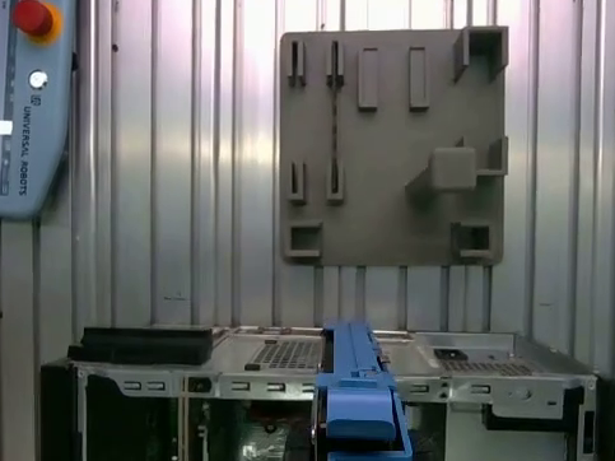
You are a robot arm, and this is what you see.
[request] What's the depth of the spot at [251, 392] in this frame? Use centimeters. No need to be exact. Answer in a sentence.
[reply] The distance from the camera to the spot at [251, 392] is 31 cm.
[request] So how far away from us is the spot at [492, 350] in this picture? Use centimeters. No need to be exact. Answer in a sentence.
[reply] Measured from the camera, the spot at [492, 350] is 44 cm away.
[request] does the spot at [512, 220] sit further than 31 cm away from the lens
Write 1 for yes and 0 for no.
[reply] 1
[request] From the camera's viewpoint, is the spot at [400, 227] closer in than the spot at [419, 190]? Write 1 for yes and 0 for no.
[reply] 0
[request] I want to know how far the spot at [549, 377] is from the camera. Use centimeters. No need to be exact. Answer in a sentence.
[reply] From the lens, the spot at [549, 377] is about 30 cm away.
